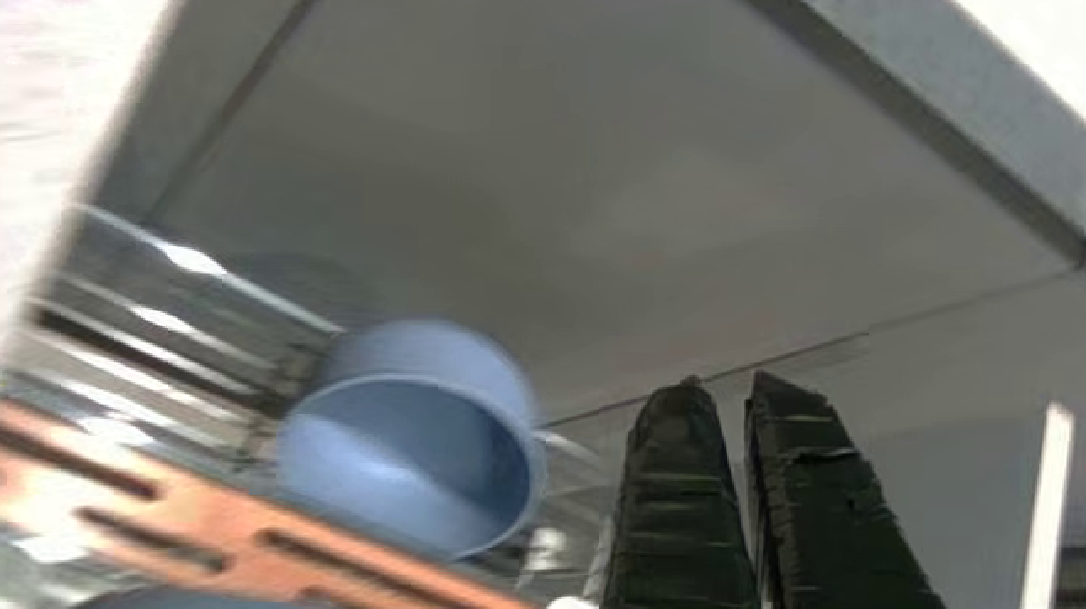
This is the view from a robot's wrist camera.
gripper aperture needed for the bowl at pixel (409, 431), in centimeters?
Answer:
10.1
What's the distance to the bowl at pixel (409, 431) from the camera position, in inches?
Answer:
18.7
